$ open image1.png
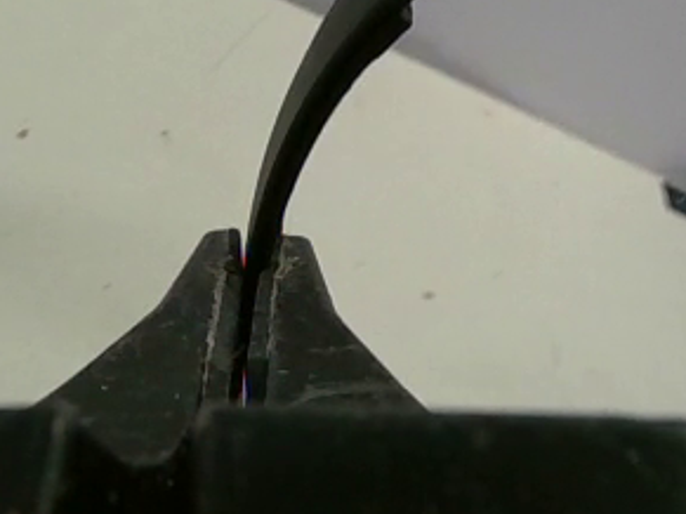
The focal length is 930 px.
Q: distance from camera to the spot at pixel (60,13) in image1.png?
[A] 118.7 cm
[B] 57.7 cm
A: B
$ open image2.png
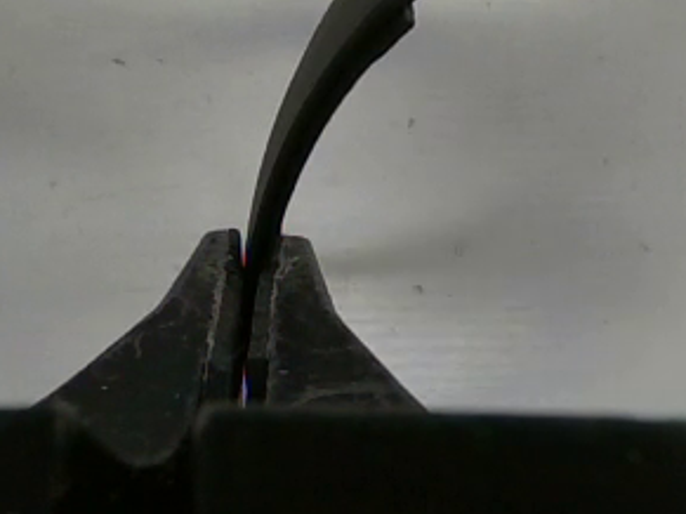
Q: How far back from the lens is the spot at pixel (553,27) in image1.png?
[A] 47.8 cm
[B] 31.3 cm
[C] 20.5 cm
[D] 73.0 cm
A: D
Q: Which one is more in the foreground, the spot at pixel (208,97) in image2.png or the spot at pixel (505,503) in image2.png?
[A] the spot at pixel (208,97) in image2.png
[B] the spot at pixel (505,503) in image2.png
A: B
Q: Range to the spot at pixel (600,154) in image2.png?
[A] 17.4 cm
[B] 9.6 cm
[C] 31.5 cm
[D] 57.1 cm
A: C
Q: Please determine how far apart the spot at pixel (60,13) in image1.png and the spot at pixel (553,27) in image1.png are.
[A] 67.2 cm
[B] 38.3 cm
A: B
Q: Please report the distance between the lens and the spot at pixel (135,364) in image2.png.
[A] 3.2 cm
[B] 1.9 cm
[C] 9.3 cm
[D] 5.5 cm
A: C
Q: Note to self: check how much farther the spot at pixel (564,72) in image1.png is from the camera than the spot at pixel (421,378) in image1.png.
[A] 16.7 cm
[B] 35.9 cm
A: A
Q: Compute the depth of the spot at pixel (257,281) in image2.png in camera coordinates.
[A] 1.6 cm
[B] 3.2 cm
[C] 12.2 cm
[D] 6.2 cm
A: C
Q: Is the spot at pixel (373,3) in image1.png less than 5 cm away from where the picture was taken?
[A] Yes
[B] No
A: B
